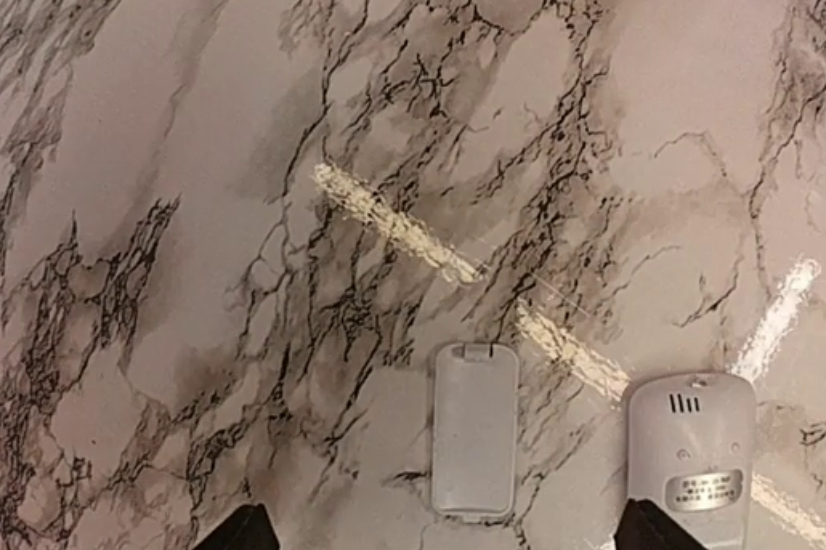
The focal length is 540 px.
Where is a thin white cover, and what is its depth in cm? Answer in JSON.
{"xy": [473, 432], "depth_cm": 17.4}
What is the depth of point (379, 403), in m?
0.181
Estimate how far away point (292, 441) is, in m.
0.183
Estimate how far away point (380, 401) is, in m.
0.181
